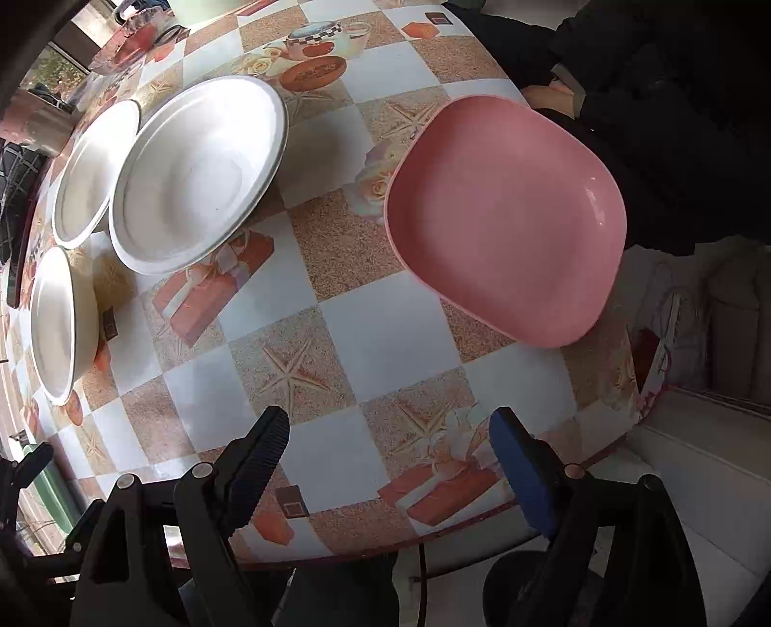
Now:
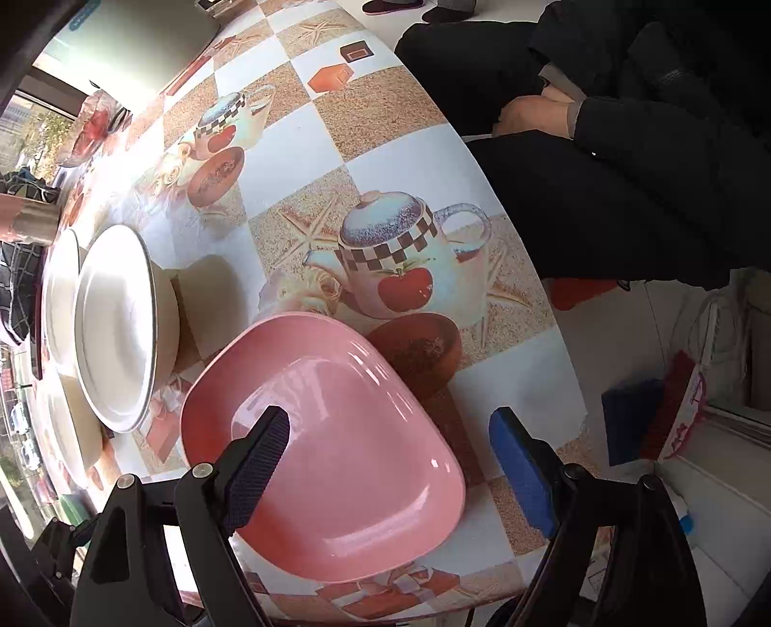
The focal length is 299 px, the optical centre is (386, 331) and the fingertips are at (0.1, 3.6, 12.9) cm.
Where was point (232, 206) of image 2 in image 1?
[336, 93]
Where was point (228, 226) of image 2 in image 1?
[333, 106]
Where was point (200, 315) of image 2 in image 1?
[292, 169]
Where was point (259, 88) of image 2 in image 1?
[354, 22]
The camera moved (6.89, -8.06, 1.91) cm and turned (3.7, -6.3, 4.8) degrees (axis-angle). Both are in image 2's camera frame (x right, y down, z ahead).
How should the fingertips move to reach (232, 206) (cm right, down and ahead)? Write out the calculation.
Same point in image 1: (336, 93)
Lens distortion: significant, but it mostly cancels in the depth
Corrected for the turn = (336, 93) rotated by (-3.7, 6.3, -4.8) degrees = (353, 130)
Parallax in x = 353 − 232 = 121 px
Pixels from centre = 353 − 386 = -33 px
Depth = (focal length × move right − pixels from centre × move ahead) / parallax = (299 × 6.89 − (-33) × 1.91) / 121 = (2060.11 − (-63.03)) / 121 = 2123.14 / 121 = 17.5 cm
Right of the camera ≈ -10.8 cm
Down from the camera ≈ -8.7 cm
Offset = (right, down, depth) − fingertips = (-10.8, -8.7, 17.5) − (0.1, 3.6, 12.9) = (-10.9, -12.3, 4.6) cm
Is that point where the fingertips would close? no
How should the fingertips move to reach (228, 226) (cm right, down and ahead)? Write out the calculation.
Same point in image 1: (333, 106)
Lens distortion: significant, but it mostly cancels in the depth
Corrected for the turn = (333, 106) rotated by (-3.7, 6.3, -4.8) degrees = (351, 142)
Parallax in x = 351 − 228 = 123 px
Pixels from centre = 351 − 386 = -35 px
Depth = (focal length × move right − pixels from centre × move ahead) / parallax = (299 × 6.89 − (-35) × 1.91) / 123 = (2060.11 − (-66.85)) / 123 = 2126.96 / 123 = 17.3 cm
Right of the camera ≈ -10.7 cm
Down from the camera ≈ -7.1 cm
Offset = (right, down, depth) − fingertips = (-10.7, -7.1, 17.3) − (0.1, 3.6, 12.9) = (-10.8, -10.7, 4.4) cm
Is that point where the fingertips would close? no
